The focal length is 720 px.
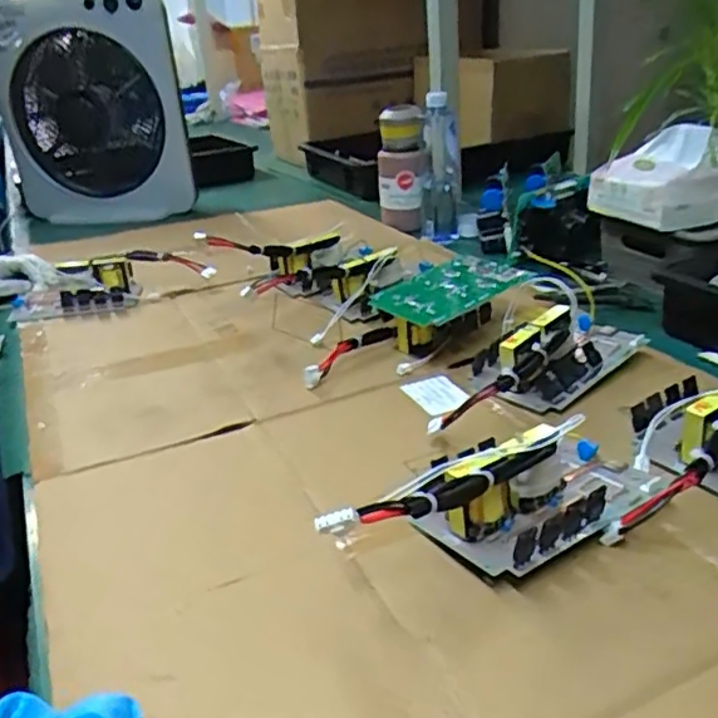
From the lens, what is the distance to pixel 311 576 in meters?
0.491

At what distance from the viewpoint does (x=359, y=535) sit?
52.5 cm

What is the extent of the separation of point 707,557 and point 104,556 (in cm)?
43.5

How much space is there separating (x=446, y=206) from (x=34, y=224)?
955mm

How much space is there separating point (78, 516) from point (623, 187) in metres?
0.749

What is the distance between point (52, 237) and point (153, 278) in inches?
26.15

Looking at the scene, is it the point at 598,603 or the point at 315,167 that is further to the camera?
the point at 315,167

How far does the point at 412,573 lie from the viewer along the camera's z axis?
48.9 centimetres

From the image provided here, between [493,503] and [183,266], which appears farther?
[183,266]

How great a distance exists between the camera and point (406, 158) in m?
1.290

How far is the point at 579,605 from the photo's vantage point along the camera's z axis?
1.478ft

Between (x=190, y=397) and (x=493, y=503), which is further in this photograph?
(x=190, y=397)

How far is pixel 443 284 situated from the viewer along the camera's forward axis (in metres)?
0.829

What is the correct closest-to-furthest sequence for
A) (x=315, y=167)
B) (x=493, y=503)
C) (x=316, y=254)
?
(x=493, y=503)
(x=316, y=254)
(x=315, y=167)

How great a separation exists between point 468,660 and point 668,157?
0.718 meters

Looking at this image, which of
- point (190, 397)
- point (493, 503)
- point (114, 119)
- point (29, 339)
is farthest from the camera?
point (114, 119)

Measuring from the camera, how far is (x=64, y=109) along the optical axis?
1.488m

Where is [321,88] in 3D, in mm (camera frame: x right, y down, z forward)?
(-106, -773, 2045)

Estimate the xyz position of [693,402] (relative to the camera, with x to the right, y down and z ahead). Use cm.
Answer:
(26.0, 3.4, 55.9)

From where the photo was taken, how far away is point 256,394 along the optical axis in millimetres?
747

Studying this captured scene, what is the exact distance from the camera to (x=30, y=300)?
104.8cm

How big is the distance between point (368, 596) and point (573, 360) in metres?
0.351

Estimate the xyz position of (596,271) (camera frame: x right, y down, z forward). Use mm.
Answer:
(326, -119, 983)
